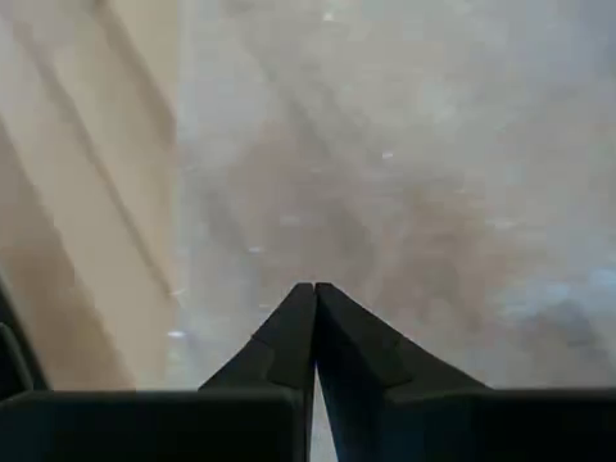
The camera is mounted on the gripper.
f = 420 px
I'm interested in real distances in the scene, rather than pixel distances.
(1) How far do you reckon the point at (x=330, y=394) is from the point at (x=202, y=343)?
Solution: around 11 centimeters
(2) Tell me whether the point at (x=330, y=394) is closer to the camera than the point at (x=202, y=343).
Solution: yep
(3) Is the separation between the point at (x=114, y=75) and the camera under 40 centimeters?
Solution: yep
